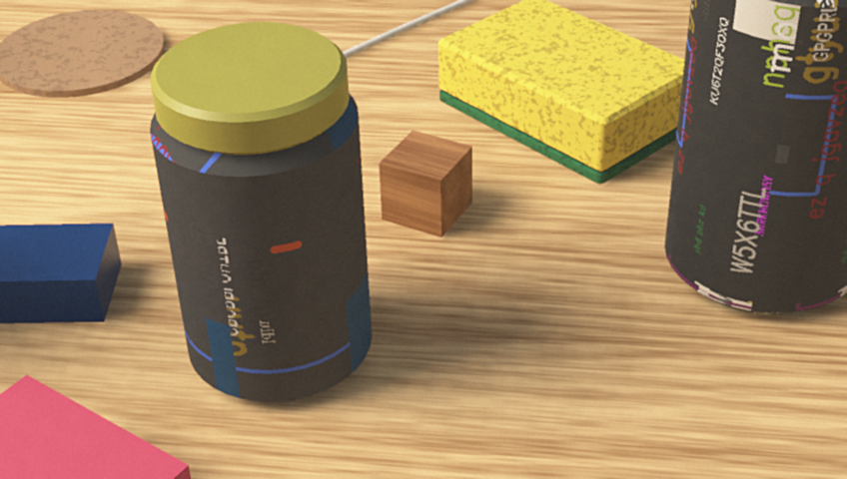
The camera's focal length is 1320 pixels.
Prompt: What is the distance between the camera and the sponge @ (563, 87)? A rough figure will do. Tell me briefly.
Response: The sponge @ (563, 87) sits about 582 millimetres away.

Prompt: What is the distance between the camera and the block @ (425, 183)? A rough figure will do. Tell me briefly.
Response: The block @ (425, 183) sits about 539 millimetres away.

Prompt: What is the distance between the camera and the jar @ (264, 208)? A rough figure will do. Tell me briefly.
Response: The jar @ (264, 208) sits about 416 millimetres away.

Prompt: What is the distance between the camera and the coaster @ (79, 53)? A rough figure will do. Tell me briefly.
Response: The coaster @ (79, 53) sits about 678 millimetres away.

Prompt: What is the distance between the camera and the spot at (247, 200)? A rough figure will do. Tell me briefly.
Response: The spot at (247, 200) sits about 414 millimetres away.

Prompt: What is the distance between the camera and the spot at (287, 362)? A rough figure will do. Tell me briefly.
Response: The spot at (287, 362) sits about 456 millimetres away.

